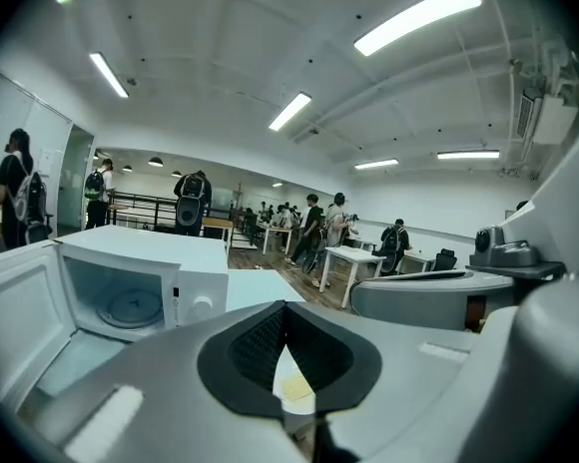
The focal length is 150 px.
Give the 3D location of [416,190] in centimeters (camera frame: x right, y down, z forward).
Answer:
(366.7, -117.4, 352.2)

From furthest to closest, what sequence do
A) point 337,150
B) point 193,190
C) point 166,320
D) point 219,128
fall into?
1. point 337,150
2. point 219,128
3. point 193,190
4. point 166,320

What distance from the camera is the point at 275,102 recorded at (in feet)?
8.61

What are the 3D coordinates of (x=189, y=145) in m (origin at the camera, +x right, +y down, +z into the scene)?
(-2.342, -2.025, 2.827)

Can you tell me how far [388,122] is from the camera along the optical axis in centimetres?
232.7

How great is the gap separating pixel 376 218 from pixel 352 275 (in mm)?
3550

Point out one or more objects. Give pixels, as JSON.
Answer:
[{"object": "plate", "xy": [293, 386]}]

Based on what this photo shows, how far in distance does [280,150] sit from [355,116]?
215.5 cm

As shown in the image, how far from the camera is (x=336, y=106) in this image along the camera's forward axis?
7.519 ft

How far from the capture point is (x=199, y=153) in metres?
2.98

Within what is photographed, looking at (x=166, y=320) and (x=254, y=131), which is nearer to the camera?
(x=166, y=320)

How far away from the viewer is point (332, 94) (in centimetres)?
213.0

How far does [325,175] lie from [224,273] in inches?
200.07

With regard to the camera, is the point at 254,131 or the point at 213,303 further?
the point at 254,131

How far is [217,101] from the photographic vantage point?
2.65 metres

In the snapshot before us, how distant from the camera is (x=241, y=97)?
8.268 ft

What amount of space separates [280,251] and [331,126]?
3.56 meters

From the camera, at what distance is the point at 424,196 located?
131.58 inches
